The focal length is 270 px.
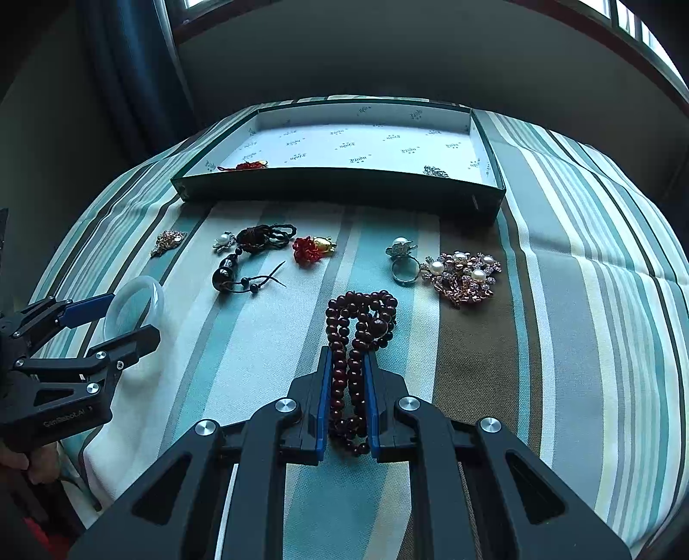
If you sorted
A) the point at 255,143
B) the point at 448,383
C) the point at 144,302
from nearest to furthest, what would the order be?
the point at 448,383 < the point at 144,302 < the point at 255,143

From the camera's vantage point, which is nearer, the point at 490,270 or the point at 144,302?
the point at 490,270

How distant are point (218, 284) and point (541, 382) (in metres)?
0.215

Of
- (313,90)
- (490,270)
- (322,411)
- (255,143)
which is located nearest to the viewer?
(322,411)

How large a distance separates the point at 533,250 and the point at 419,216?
0.098 meters

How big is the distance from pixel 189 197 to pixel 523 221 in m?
0.342

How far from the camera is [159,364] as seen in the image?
0.146m

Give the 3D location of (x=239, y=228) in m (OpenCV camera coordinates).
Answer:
(-0.095, -0.052, 0.214)

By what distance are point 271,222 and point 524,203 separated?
0.233m

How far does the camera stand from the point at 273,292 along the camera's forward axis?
17.1 cm

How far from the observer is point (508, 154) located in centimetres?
26.1

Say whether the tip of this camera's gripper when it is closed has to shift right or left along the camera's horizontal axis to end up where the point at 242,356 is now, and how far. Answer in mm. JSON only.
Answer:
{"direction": "left", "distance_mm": 65}

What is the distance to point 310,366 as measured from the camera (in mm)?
140

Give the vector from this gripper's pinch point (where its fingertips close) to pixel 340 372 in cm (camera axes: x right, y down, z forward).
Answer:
(-0.4, 0.1, -1.7)

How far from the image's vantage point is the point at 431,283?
0.161 metres

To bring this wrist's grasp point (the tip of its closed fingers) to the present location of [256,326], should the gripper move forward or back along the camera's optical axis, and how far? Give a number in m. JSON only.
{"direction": "forward", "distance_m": 0.028}

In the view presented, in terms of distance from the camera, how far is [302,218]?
0.210 metres

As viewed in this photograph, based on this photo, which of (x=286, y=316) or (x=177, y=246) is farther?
(x=177, y=246)

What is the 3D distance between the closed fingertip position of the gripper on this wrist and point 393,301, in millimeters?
37

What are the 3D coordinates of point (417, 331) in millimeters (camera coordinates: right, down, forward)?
(39, 24, 144)

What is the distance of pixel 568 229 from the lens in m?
0.176

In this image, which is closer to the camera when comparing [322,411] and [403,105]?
[322,411]

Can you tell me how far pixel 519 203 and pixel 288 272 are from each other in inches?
8.46

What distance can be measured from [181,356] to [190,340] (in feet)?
0.043

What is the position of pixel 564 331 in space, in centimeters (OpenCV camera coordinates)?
(14.2, 2.8, 12.8)

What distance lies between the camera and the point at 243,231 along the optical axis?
0.201 m

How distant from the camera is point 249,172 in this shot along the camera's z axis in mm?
204
